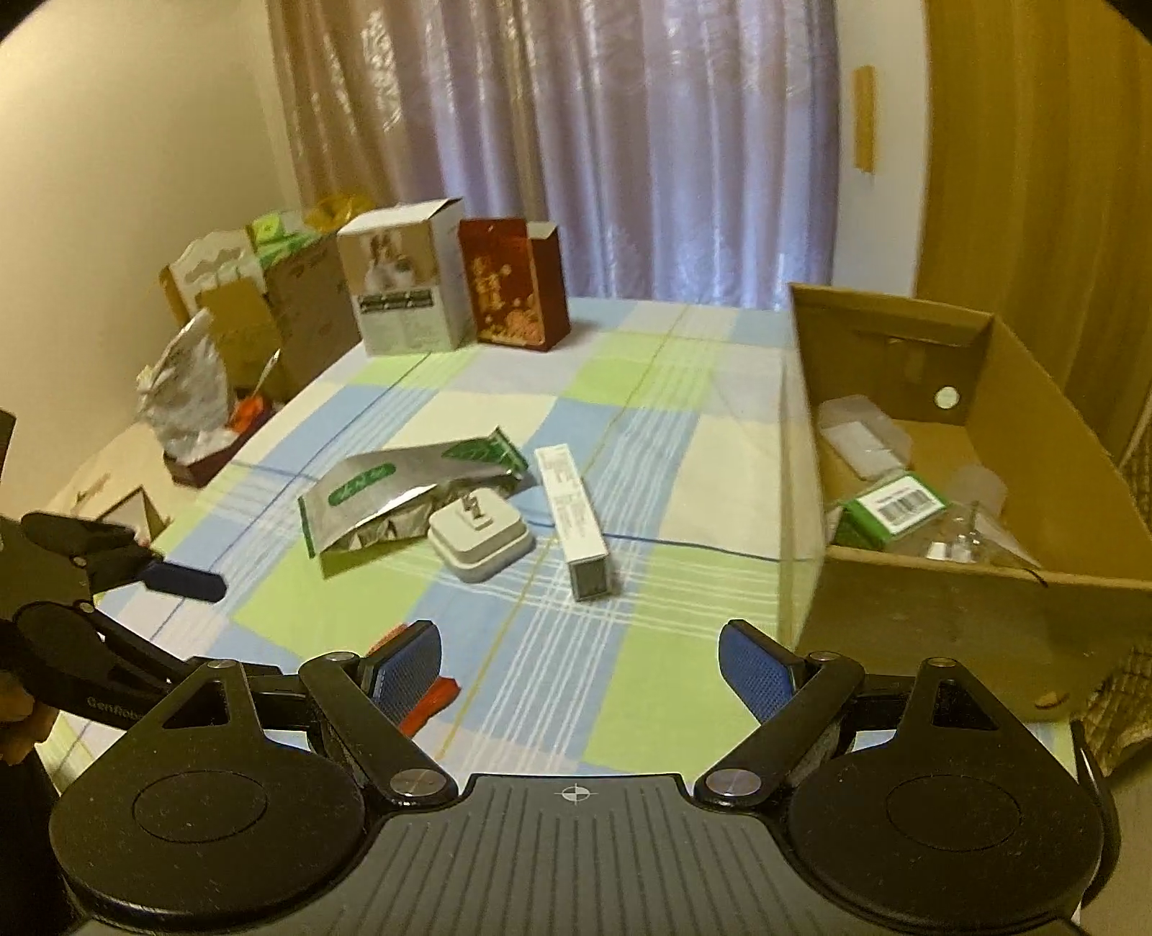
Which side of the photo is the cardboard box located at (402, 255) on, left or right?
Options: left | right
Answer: left
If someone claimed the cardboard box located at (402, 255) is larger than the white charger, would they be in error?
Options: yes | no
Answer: no
